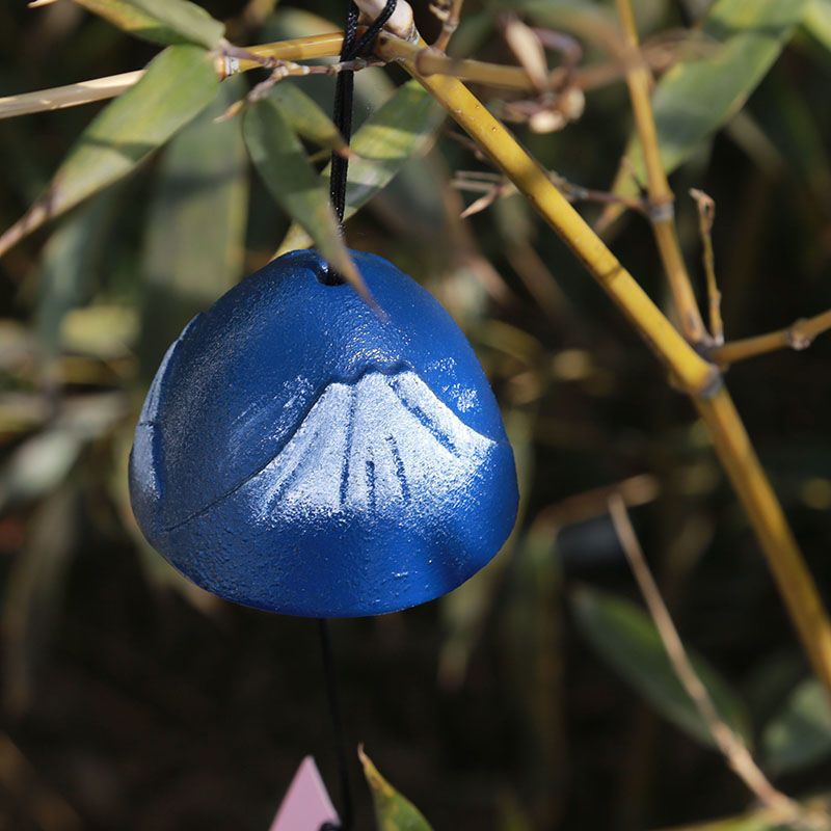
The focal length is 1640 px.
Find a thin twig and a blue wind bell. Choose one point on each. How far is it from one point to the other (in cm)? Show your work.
Thin twig: at (690, 674), depth ≈ 36.3 cm
Blue wind bell: at (323, 447), depth ≈ 24.1 cm
Offset across the image ≈ 9.1 cm
Depth offset = 36.3 − 24.1 = 12.2 cm
Distance = √(offset across the image² + depth offset²) = √(9.1² + 12.2²) = 15.2 cm
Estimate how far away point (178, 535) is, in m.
0.252
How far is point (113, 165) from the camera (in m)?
0.227
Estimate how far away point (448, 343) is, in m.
0.255
